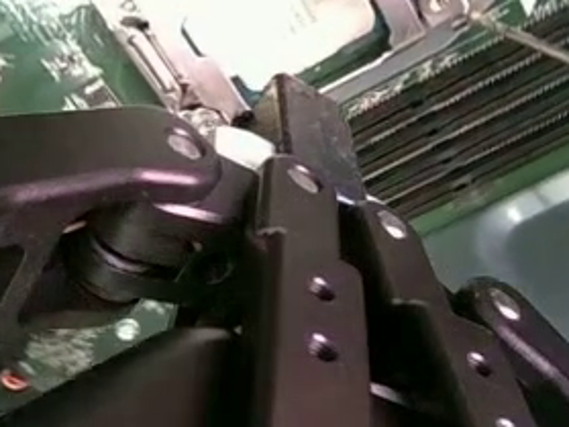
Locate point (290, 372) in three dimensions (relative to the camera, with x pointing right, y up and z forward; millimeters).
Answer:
(1, -15, 80)

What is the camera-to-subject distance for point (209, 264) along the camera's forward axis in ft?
0.387

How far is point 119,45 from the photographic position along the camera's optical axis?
0.708ft

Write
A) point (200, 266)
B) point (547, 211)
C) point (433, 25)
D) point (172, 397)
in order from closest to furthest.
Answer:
1. point (172, 397)
2. point (200, 266)
3. point (433, 25)
4. point (547, 211)

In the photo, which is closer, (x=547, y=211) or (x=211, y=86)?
(x=211, y=86)

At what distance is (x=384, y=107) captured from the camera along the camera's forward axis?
22.7cm

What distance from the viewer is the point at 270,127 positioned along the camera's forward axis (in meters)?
0.147

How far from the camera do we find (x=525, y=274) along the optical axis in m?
0.224

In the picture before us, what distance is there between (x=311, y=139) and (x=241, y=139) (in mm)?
13

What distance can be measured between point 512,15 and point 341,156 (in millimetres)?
96

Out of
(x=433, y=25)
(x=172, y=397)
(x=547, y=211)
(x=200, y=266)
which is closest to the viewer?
(x=172, y=397)

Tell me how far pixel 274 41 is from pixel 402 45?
3.4 centimetres

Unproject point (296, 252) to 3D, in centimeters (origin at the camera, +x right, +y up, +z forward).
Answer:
(0.1, -0.5, 10.1)

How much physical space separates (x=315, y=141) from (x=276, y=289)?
0.056 m

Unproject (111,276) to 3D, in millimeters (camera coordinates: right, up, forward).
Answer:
(-25, -9, 113)

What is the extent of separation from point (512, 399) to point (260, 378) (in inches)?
1.36

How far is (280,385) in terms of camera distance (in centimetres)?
7.7

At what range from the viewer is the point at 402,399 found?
0.324ft

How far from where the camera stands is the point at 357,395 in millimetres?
83

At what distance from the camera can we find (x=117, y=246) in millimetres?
111

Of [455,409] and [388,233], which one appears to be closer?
[455,409]

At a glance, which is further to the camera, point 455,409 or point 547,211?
point 547,211

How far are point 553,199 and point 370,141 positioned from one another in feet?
0.188
